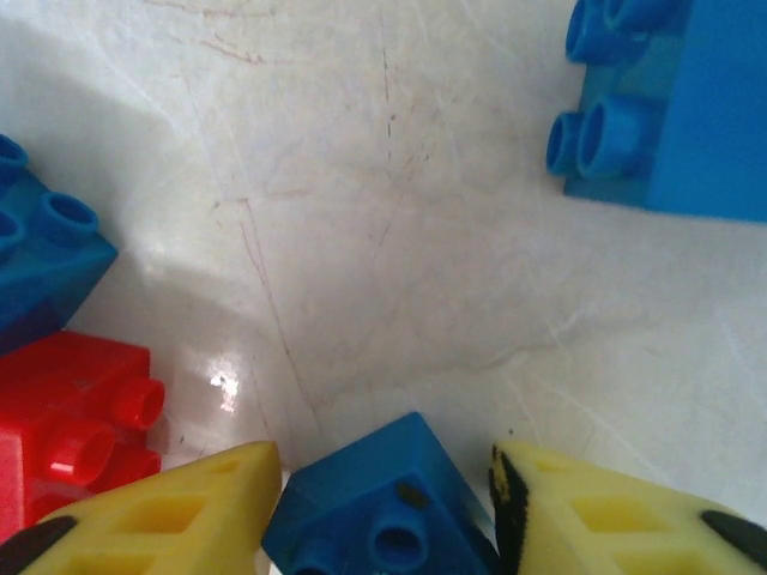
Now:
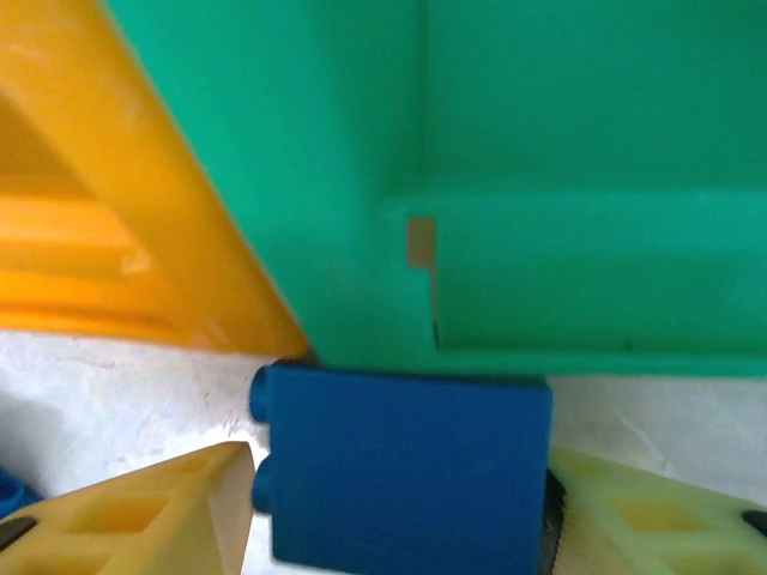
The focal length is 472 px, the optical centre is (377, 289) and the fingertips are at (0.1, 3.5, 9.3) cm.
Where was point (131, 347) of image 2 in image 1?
[292, 35]
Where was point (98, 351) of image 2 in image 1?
[241, 38]
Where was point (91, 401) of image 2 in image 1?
[215, 111]
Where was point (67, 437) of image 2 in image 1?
[168, 161]
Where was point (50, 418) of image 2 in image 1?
[149, 131]
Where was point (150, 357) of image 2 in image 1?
[322, 50]
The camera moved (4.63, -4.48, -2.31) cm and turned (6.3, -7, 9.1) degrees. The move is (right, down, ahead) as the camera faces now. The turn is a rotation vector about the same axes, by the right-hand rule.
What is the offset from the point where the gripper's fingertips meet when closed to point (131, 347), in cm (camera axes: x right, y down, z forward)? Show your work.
Match in image 1: (292, 35)
Lens distortion: small
With the camera's turn undone = (292, 35) rotated by (-6.3, 7, -9.1) degrees = (321, 113)
Shift in y = 113 - 347 = -234 px
Pixels from centre = 113 - 289 = -176 px
Depth = (focal length * move down - pixels from centre * move ahead) / shift = (472 * (-4.48) - (-176) * (-2.31)) / (-234) = (-2114.56 - 406.56) / (-234) = -2521.12 / (-234) = 10.8 cm
Right of the camera = (x - centre x) * depth / focal length = (131 - 377) * 10.8 / 472 = -5.6 cm
Down from the camera = (y - centre y) * depth / focal length = (347 - 289) * 10.8 / 472 = 1.3 cm
From the fingertips = (right, down, depth) - fingertips = (-5.6, 1.3, 10.8) - (0.1, 3.5, 9.3) = (-5.7, -2.2, 1.5) cm
Would closing now pinch that exact spot? no
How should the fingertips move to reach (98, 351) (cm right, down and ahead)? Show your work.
Match in image 1: (241, 38)
Lens distortion: small
With the camera's turn undone = (241, 38) rotated by (-6.3, 7, -9.1) degrees = (275, 125)
Shift in y = 125 - 351 = -226 px
Pixels from centre = 125 - 289 = -164 px
Depth = (focal length * move down - pixels from centre * move ahead) / shift = (472 * (-4.48) - (-164) * (-2.31)) / (-226) = (-2114.56 - 378.84) / (-226) = -2493.4 / (-226) = 11.0 cm
Right of the camera = (x - centre x) * depth / focal length = (98 - 377) * 11.0 / 472 = -6.5 cm
Down from the camera = (y - centre y) * depth / focal length = (351 - 289) * 11.0 / 472 = 1.4 cm
From the fingertips = (right, down, depth) - fingertips = (-6.5, 1.4, 11.0) - (0.1, 3.5, 9.3) = (-6.6, -2.1, 1.7) cm
Would closing now pinch that exact spot? no
